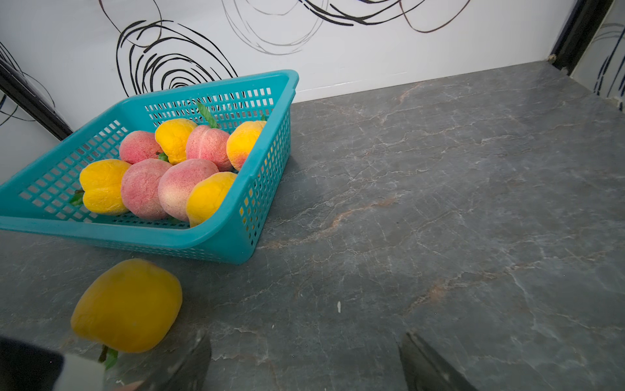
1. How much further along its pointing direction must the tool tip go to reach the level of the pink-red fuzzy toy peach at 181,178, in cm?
Roughly 17.4 cm ahead of the tips.
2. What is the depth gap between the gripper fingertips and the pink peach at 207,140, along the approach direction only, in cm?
24.6 cm in the pointing direction.
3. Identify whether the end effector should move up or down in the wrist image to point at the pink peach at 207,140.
The answer is up.
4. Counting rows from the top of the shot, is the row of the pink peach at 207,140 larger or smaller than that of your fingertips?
The row number is smaller for the pink peach at 207,140.
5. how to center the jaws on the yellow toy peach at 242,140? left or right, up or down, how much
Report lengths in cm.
About 9.1 cm to the left and 1.9 cm up.
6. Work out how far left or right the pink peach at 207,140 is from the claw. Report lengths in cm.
Best guess: 14.7 cm to the left.
